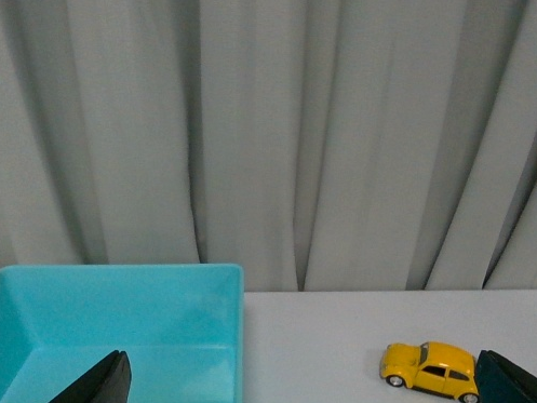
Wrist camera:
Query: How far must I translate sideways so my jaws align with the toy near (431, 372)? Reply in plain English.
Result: About 15.8 cm to the right, I think.
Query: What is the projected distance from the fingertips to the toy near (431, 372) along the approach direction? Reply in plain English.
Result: That'd be 22.5 cm.
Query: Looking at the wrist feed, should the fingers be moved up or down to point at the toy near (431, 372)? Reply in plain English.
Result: Down, in its own frame.
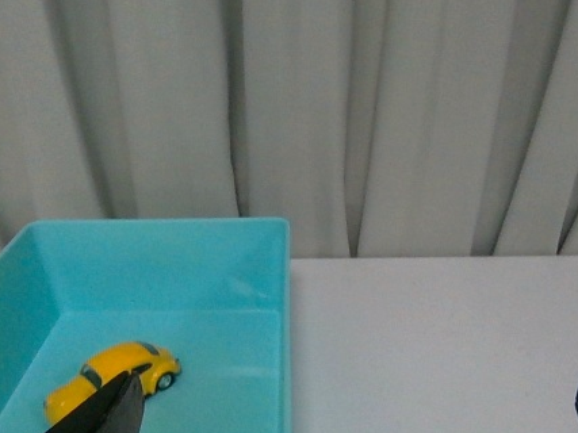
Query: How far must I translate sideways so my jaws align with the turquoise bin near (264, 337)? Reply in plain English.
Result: About 4.3 cm to the left, I think.
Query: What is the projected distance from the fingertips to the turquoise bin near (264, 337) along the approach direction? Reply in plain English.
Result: That'd be 32.0 cm.
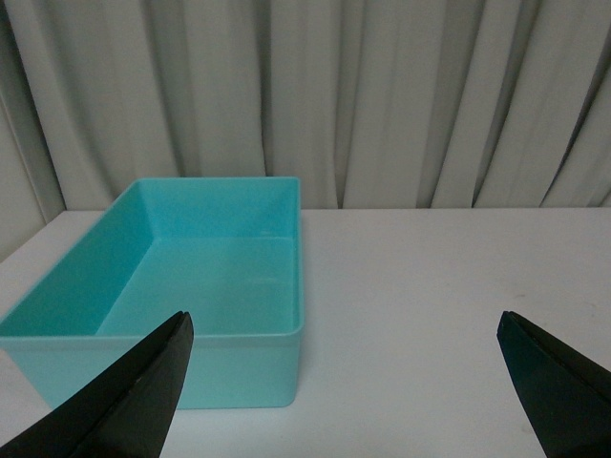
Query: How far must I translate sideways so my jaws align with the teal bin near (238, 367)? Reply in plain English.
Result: About 6.2 cm to the left, I think.
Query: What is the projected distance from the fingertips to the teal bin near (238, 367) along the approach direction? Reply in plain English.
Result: That'd be 13.2 cm.
